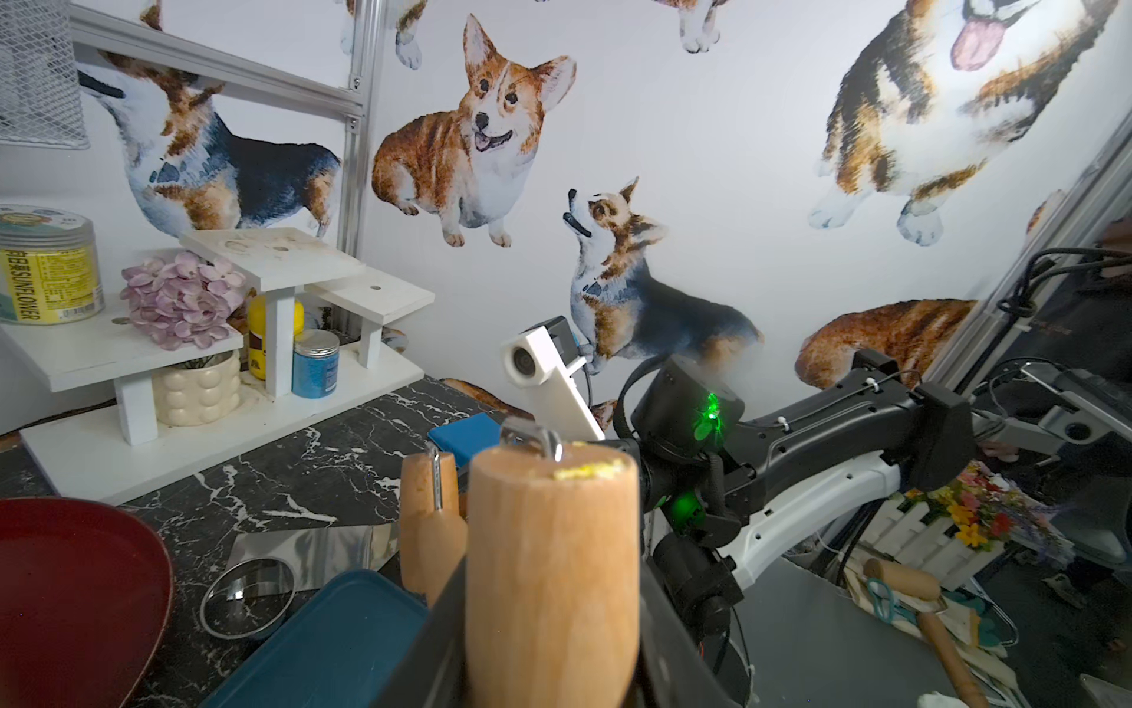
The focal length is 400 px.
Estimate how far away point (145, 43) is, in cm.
42.8
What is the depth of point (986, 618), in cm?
63.4
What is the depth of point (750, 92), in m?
0.55
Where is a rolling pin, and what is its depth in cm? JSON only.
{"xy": [552, 618], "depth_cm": 6.5}
